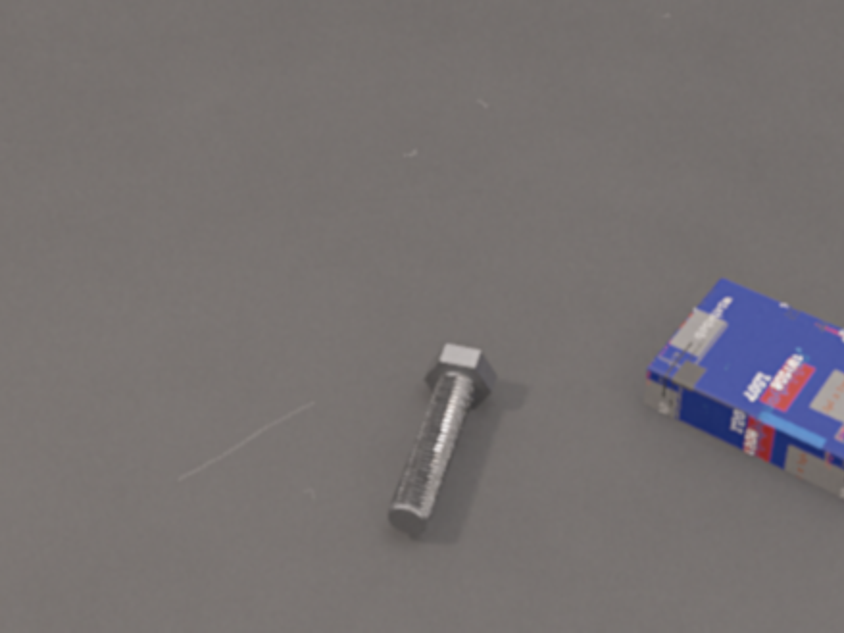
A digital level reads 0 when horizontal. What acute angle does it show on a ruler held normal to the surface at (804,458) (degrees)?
0 deg
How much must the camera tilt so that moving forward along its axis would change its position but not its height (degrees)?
44 deg
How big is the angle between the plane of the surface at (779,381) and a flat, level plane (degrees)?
0 deg
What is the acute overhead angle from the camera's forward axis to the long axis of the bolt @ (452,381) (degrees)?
17 deg
